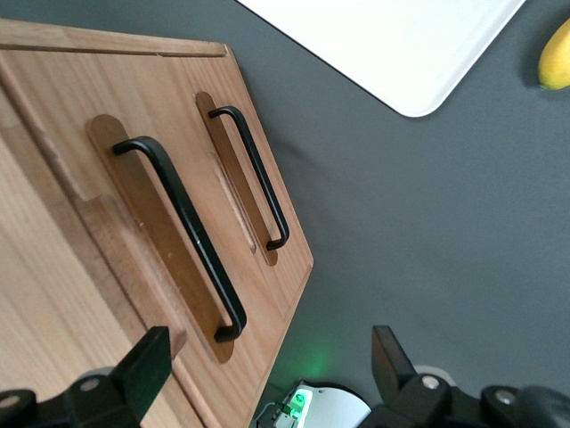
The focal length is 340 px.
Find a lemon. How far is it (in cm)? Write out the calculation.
Pixel: (555, 57)
Opposite edges: (553, 33), (553, 89)
Apparent size = 89 - 33 = 56 px
Actual size ≈ 5.4 cm
Distance from the camera = focal length * actual size / apparent size = 340 * 5.4 / 56 = 32.8 cm
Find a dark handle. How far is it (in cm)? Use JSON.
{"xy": [147, 144], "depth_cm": 22.3}
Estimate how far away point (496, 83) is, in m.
0.386
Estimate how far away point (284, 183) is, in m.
0.517
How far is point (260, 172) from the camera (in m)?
0.372
